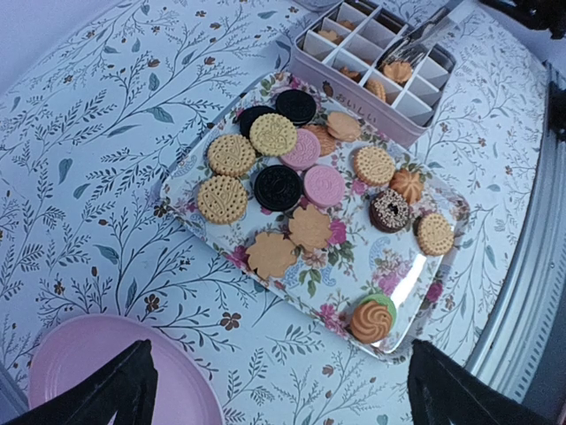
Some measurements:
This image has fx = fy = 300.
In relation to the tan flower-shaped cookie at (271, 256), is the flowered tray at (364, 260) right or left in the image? right
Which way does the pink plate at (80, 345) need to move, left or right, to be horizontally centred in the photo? right
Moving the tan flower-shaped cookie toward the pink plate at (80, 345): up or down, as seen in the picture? down
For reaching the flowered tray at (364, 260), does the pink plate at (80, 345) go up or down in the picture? up
